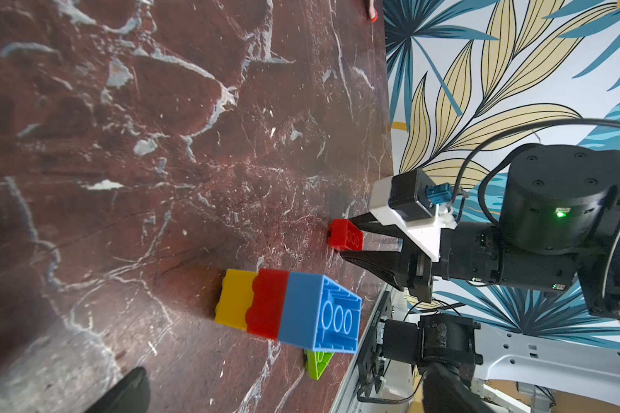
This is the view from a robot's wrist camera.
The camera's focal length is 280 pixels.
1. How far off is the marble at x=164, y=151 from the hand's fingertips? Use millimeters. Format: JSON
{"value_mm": 121}
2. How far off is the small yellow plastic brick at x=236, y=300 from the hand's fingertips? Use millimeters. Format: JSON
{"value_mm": 78}
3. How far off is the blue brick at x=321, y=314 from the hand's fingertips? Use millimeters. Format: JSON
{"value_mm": 43}
